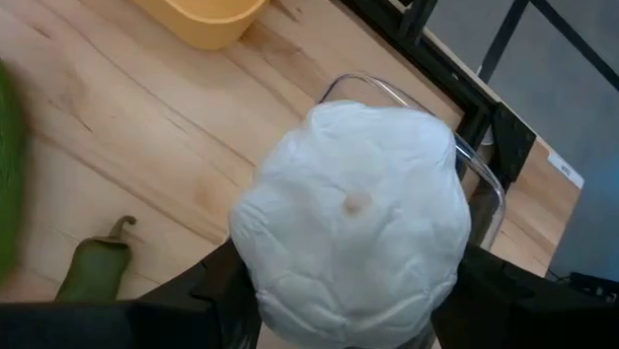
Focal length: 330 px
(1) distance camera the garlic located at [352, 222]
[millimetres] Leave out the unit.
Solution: 69
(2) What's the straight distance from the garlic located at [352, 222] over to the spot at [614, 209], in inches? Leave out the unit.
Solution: 92.0
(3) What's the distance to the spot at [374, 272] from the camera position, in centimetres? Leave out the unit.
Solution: 6.8
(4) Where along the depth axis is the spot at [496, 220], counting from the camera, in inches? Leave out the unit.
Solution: 13.5
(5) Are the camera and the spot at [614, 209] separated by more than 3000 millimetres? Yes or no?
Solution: no
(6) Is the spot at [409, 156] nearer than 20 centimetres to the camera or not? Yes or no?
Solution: yes
